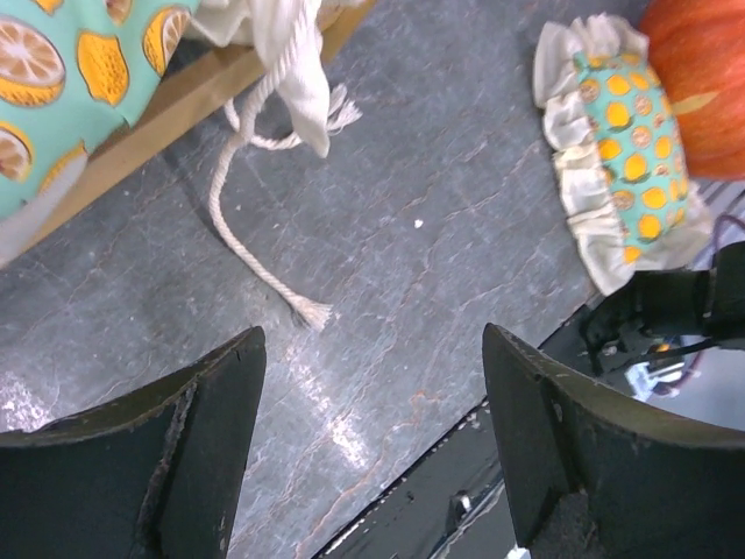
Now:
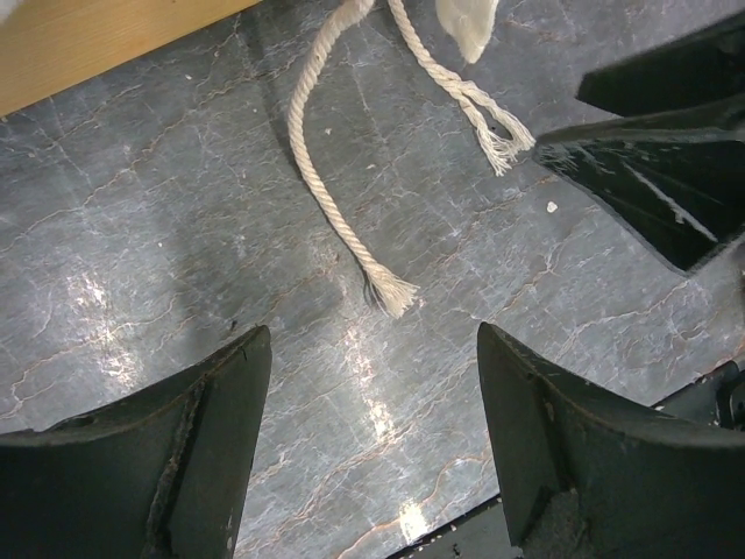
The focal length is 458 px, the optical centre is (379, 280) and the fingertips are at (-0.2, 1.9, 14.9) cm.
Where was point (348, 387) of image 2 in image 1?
[297, 390]
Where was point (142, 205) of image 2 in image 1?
[112, 293]
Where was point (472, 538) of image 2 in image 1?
[420, 484]
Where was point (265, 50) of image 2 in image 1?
[179, 161]
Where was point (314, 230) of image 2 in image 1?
[245, 281]
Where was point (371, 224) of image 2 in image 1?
[286, 267]
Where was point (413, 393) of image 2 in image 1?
[348, 384]
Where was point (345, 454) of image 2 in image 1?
[306, 442]
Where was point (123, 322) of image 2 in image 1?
[115, 382]
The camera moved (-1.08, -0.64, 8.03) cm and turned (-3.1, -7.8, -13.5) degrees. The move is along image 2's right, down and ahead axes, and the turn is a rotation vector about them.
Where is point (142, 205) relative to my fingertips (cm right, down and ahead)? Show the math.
Same point in image 1: (112, 293)
Lens distortion: small
Corrected for the turn = (112, 293) rotated by (3.1, 7.8, 13.5) degrees = (195, 217)
Shift in x = 195 - 142 = 53 px
Pixels from centre = 195 - 379 = -184 px
Depth = (focal length * move right - pixels from centre * move ahead) / shift = (458 * (-1.08) - (-184) * 8.03) / 53 = (-494.64 - (-1477.52)) / 53 = 982.88 / 53 = 18.5 cm
Right of the camera = (x - centre x) * depth / focal length = (142 - 379) * 18.5 / 458 = -9.6 cm
Down from the camera = (y - centre y) * depth / focal length = (205 - 280) * 18.5 / 458 = -3.0 cm
From the fingertips = (right, down, depth) - fingertips = (-9.6, -3.0, 18.5) - (-0.2, 1.9, 14.9) = (-9.4, -4.9, 3.6) cm
Between the fingers? no
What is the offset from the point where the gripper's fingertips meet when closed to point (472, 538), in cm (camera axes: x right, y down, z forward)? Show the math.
Same point in image 1: (420, 484)
Lens distortion: small
Corrected for the turn = (420, 484) rotated by (3.1, 7.8, 13.5) degrees = (436, 469)
Shift in y = 469 - 538 = -69 px
Pixels from centre = 469 - 280 = 189 px
Depth = (focal length * move down - pixels from centre * move ahead) / shift = (458 * (-0.64) - 189 * 8.03) / (-69) = (-293.12 - 1517.67) / (-69) = -1810.79 / (-69) = 26.2 cm
Right of the camera = (x - centre x) * depth / focal length = (472 - 379) * 26.2 / 458 = 5.3 cm
Down from the camera = (y - centre y) * depth / focal length = (538 - 280) * 26.2 / 458 = 14.8 cm
From the fingertips = (right, down, depth) - fingertips = (5.3, 14.8, 26.2) - (-0.2, 1.9, 14.9) = (5.5, 12.9, 11.3) cm
Between the fingers? no
